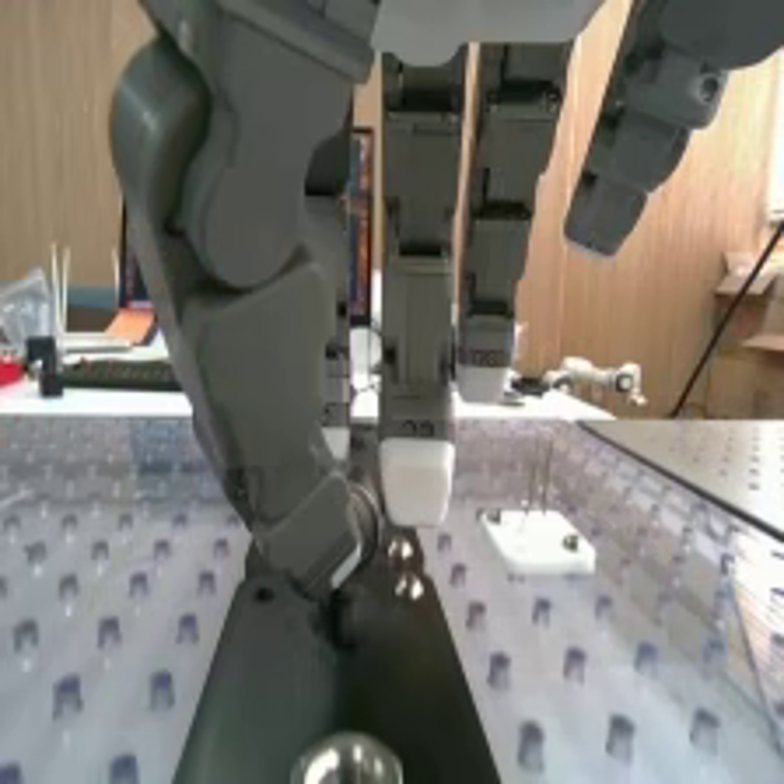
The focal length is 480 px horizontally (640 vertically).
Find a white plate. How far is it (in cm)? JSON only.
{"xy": [540, 540], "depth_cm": 20.1}
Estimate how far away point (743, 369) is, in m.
2.77
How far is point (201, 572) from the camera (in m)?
0.18
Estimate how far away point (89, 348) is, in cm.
121.3
